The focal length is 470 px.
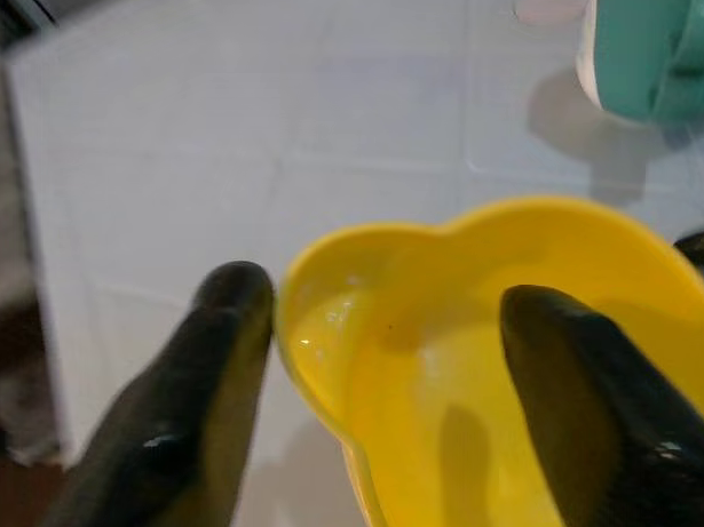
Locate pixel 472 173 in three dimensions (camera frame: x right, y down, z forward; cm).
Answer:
(6.8, -5.1, 26.1)

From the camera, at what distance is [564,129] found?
25.9cm

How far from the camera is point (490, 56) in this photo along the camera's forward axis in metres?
0.308

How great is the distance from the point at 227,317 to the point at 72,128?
417mm

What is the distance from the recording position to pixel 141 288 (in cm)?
28.0

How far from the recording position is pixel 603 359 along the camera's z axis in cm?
6.7

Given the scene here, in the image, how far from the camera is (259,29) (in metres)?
0.411

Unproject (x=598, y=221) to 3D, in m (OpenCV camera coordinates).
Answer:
(0.058, -0.010, 0.108)

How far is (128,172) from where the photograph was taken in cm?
34.7

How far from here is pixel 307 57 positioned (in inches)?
14.42

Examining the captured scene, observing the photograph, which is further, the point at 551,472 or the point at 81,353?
the point at 81,353

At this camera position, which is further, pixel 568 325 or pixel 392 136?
pixel 392 136

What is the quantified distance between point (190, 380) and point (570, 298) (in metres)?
0.068

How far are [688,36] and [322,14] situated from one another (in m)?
0.301

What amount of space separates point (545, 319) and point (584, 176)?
0.189 m

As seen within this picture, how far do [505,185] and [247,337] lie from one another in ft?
0.679

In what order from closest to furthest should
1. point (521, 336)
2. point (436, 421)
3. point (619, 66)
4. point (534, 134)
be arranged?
point (521, 336) < point (436, 421) < point (619, 66) < point (534, 134)

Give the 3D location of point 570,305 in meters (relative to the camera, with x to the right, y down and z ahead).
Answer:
(0.039, 0.008, 0.083)

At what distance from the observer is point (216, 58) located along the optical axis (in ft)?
1.326

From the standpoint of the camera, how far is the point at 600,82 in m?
0.213

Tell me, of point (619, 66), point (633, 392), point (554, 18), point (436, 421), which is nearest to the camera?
point (633, 392)

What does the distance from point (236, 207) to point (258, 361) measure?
0.732 ft

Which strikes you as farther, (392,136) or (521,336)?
(392,136)
